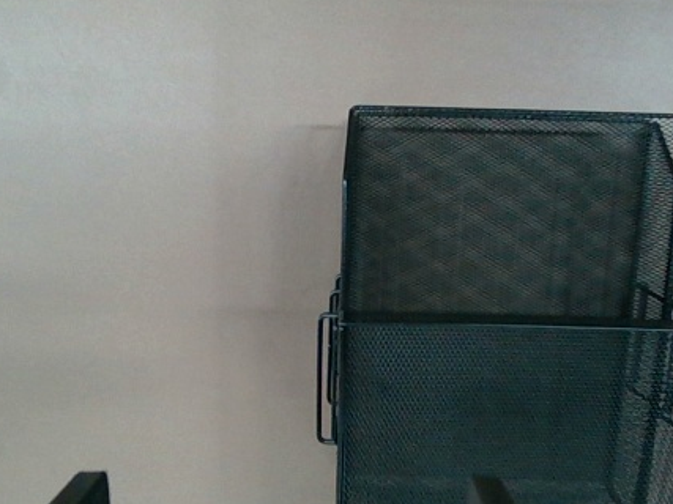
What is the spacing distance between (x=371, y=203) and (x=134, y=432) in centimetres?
29.9

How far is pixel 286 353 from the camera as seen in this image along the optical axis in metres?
0.54

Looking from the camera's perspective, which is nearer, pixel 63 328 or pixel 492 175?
pixel 492 175

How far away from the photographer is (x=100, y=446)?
556 mm

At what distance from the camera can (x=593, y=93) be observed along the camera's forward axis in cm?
49.6

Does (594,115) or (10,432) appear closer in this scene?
(594,115)

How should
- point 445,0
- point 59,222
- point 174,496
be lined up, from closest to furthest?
point 445,0, point 59,222, point 174,496

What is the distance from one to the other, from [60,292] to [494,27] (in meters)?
0.43

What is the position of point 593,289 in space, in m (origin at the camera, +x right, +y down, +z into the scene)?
(0.218, 0.032, 0.515)

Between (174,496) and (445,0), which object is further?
(174,496)

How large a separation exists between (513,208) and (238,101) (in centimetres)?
24.3

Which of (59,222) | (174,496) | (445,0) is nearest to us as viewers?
(445,0)

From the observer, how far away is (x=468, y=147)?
50.1 centimetres

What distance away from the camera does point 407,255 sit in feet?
1.70

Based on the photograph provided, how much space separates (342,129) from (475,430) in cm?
28.7

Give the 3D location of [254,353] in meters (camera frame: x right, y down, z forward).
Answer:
(-0.072, 0.090, 0.537)

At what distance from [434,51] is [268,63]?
0.13m

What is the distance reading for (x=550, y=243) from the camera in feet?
1.68

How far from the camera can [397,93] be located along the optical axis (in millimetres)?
501

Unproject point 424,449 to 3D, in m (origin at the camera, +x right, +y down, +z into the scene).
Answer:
(0.079, 0.177, 0.541)

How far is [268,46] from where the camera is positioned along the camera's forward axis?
1.633 feet

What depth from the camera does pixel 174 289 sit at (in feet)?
1.74

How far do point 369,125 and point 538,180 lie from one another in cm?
14.6
